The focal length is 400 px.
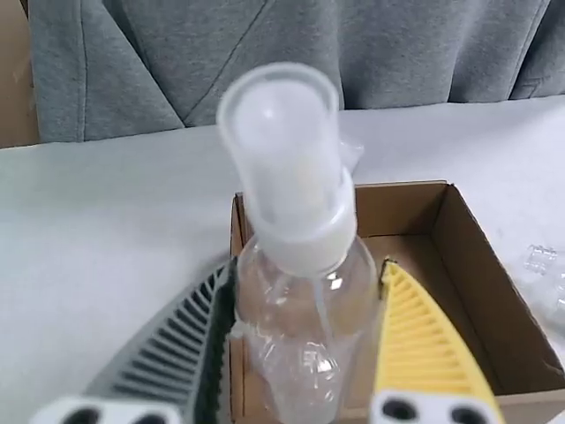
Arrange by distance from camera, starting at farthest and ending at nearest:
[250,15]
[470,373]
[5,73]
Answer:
1. [5,73]
2. [250,15]
3. [470,373]

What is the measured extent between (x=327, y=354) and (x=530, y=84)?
531 millimetres

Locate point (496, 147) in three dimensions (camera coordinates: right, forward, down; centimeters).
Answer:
(22.2, 41.7, -7.0)

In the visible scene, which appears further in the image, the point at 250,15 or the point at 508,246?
the point at 250,15

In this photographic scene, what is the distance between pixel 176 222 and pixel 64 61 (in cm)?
22.0

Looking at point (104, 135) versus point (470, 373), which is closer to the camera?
point (470, 373)

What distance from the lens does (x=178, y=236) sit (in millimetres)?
332

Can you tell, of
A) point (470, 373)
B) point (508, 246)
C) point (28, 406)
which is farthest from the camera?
point (508, 246)

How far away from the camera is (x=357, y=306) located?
114 millimetres

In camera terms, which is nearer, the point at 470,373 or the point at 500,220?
the point at 470,373

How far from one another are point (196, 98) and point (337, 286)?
0.393m

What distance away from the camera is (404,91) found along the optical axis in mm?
470

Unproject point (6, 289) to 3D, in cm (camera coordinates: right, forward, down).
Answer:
(-20.6, 29.7, 5.6)

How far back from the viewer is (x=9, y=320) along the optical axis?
275mm

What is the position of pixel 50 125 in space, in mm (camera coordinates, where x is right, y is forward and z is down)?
(-268, 461, -102)

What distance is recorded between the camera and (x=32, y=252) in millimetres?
325

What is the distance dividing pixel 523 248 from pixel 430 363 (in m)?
0.278

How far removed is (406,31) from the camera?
419 millimetres

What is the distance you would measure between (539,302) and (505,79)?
1.033 feet

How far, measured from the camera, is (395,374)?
0.084m

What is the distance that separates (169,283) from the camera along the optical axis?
0.294 metres

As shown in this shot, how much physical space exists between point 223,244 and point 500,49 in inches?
15.12

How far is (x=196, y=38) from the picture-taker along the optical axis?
40.6cm
